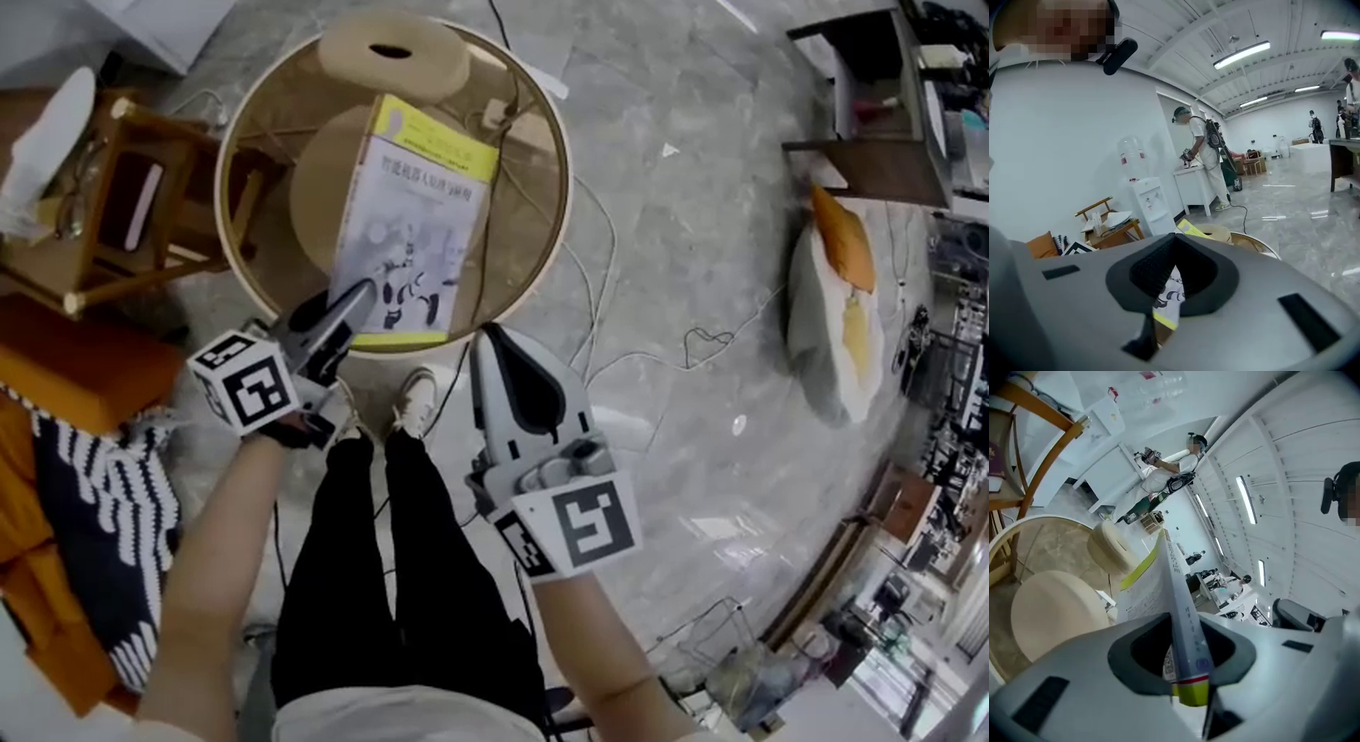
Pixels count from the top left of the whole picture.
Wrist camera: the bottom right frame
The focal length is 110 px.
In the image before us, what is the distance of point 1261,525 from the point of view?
253.8cm

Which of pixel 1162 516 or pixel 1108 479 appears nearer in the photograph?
pixel 1108 479

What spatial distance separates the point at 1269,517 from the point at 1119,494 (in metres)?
3.21

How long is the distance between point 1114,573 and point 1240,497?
370.0 cm

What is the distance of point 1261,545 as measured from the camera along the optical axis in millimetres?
2961

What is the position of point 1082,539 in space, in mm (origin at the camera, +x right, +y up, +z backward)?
(-349, 69, -345)

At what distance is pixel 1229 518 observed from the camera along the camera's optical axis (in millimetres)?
3952

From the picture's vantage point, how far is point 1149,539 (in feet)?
10.96

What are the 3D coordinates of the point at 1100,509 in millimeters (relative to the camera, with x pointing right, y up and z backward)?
(-1130, 720, -1428)

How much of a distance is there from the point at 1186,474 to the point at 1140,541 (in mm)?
1675

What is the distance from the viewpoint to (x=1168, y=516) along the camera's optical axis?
206.04 inches

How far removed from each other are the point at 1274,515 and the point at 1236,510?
4.905 ft

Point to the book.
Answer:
[1180,595]

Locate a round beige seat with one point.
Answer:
(1056,607)

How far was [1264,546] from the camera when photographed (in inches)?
112.22

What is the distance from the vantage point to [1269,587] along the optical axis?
3449mm

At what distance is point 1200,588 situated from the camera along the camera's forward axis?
7.023 ft

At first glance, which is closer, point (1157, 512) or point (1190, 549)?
point (1157, 512)

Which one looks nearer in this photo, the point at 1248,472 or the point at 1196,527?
the point at 1248,472
